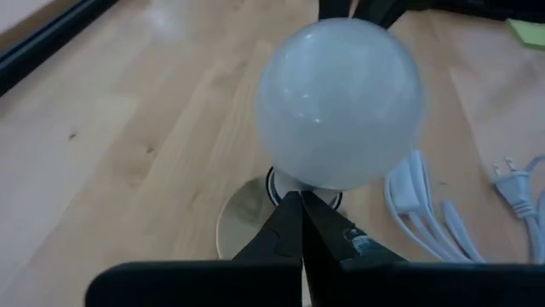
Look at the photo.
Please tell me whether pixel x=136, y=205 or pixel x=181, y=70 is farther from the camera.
pixel x=181, y=70
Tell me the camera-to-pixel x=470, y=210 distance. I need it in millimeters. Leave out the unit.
241
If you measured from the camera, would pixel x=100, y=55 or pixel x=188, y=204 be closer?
pixel x=188, y=204
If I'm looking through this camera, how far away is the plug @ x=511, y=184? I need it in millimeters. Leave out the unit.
242
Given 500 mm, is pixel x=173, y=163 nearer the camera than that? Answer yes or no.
Yes
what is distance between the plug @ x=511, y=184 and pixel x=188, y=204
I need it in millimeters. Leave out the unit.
280
